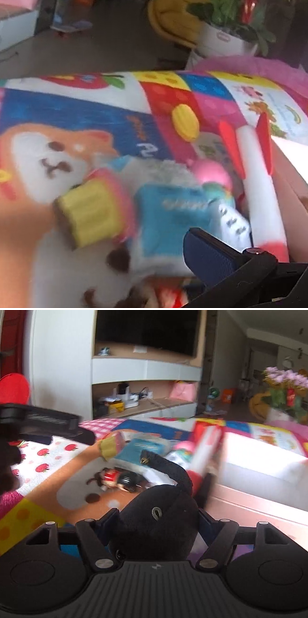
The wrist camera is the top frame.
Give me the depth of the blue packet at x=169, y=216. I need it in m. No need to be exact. Its depth is about 0.23 m.
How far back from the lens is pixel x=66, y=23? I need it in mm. Somewhere near 2698 mm.
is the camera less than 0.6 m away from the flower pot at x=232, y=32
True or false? False
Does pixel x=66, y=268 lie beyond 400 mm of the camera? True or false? False
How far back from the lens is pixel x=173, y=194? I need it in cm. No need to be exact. It's about 24 cm away.
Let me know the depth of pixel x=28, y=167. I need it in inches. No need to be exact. Approximately 11 in.
